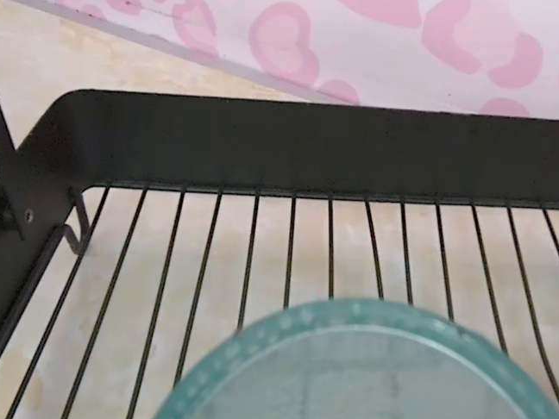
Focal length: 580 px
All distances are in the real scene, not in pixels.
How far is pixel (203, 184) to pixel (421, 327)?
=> ~209 millimeters
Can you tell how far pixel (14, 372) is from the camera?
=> ~248 millimeters
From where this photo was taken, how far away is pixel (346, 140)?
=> ~263 millimeters
